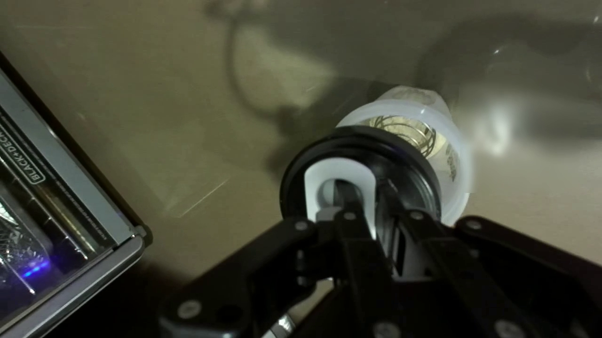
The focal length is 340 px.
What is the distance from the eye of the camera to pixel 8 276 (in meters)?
0.39

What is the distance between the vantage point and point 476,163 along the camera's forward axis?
31.2 centimetres

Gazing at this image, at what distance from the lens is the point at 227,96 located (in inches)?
14.79

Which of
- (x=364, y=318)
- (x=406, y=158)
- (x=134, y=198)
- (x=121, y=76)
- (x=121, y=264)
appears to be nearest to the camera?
(x=364, y=318)

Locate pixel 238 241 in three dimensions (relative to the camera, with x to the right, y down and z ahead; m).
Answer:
(-0.086, 0.095, 0.459)

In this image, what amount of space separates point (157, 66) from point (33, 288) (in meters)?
0.29

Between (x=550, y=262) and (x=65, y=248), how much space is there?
1.618ft

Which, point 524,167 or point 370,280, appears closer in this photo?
point 370,280

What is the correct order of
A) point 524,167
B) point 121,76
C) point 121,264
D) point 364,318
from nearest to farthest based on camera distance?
point 364,318 < point 524,167 < point 121,76 < point 121,264

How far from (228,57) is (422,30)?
19.0 cm

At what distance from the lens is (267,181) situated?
1.321 feet

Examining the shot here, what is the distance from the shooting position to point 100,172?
1.633 ft

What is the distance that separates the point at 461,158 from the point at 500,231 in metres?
0.08

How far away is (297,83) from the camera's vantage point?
341 millimetres

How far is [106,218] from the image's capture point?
1.500 ft

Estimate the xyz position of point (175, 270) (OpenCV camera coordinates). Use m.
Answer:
(-0.196, 0.155, 0.532)

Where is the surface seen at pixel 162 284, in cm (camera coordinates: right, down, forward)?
(-22.6, 18.5, 55.7)

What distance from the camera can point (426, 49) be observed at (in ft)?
0.95

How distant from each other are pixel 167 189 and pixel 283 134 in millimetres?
199

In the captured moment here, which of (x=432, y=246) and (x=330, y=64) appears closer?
(x=432, y=246)

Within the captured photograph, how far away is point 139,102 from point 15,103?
6.37 inches

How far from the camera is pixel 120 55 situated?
0.40m

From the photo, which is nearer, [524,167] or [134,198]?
[524,167]
